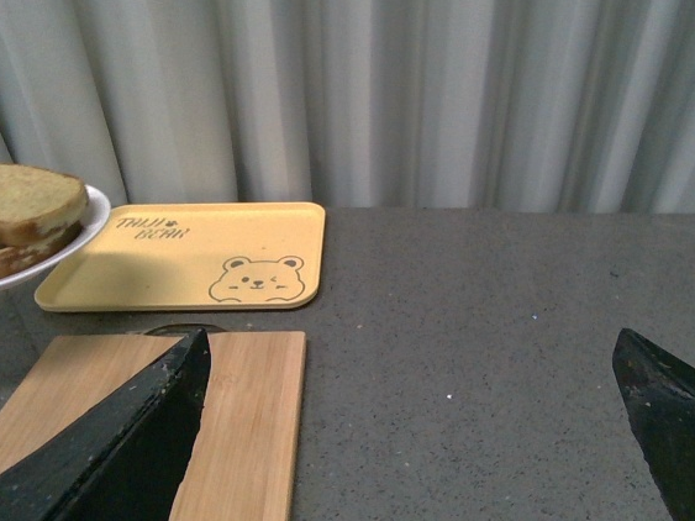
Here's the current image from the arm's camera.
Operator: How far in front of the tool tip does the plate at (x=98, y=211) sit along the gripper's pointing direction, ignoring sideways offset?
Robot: around 32.8 cm
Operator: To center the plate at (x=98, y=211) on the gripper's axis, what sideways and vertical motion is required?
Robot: left: 25.5 cm, down: 14.4 cm
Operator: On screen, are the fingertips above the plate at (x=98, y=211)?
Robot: no
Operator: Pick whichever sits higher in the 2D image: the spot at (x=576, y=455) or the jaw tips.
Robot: the jaw tips
